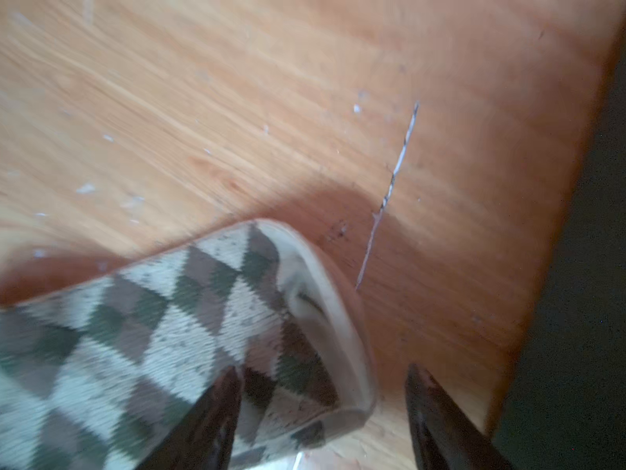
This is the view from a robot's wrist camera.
Checking: how far is point [24, 278] from my camera right now? (in cm) Don't use digits.
=> Twelve centimetres
Looking at this photo, what's the depth of point [114, 290]? (in cm) Don't use digits.
=> Eleven centimetres
Between point [105, 44] and point [114, 290], how far is it? (in cm) Don't use digits.
=> Eleven centimetres
how far away is point [113, 387] from the camera in this shot
(in cm) Don't use digits.
=> Eleven centimetres
How far is point [105, 44] from me, looking through this camera? (in cm) Don't use digits.
=> Twelve centimetres
Give me the depth of point [26, 44]. (in cm) Don't use digits.
=> Twelve centimetres
What's the as-the-crow-flies distance from point [24, 278] to point [113, 387]? (in cm) Don't use digits.
=> Six centimetres
